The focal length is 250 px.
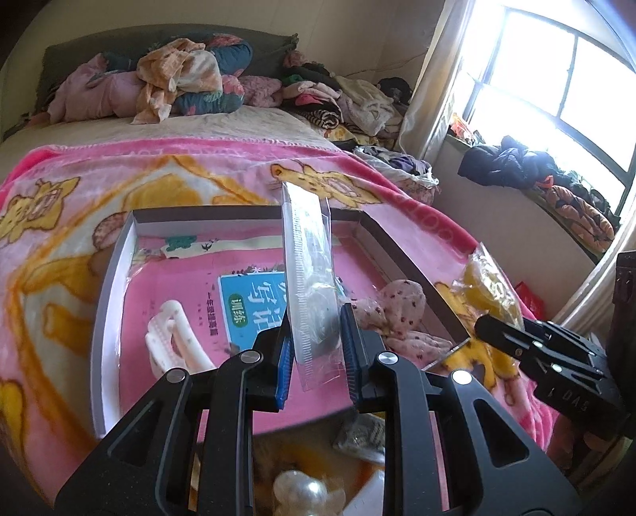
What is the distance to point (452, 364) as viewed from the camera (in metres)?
0.208

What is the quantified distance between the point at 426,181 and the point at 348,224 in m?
1.085

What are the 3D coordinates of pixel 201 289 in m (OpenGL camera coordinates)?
(-0.105, -0.033, -0.203)

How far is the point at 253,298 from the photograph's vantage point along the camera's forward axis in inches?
8.34

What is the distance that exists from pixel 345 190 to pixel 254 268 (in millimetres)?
309

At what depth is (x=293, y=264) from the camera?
0.328ft

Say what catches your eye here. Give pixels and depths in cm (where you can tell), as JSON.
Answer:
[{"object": "clear flat bag", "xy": [308, 278]}, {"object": "blue label", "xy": [254, 306], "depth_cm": 20.6}, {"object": "box", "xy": [113, 285], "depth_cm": 14.7}, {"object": "spotted scrunchie", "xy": [398, 313], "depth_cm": 20.4}, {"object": "small dark packet", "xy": [364, 435], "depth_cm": 12.4}]

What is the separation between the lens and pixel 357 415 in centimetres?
13.2

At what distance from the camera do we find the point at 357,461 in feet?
0.406

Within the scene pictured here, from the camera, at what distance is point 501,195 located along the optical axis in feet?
3.902

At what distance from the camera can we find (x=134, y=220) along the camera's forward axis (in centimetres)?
21.0

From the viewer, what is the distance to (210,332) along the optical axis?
0.175 m

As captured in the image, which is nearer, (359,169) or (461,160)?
(359,169)

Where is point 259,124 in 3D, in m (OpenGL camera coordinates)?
(-0.229, 0.507, -0.859)

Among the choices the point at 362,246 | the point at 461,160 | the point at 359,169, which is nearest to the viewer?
the point at 362,246

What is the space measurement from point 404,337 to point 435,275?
18.2cm

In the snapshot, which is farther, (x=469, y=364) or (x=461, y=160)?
(x=461, y=160)

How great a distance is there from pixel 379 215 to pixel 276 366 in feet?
1.303
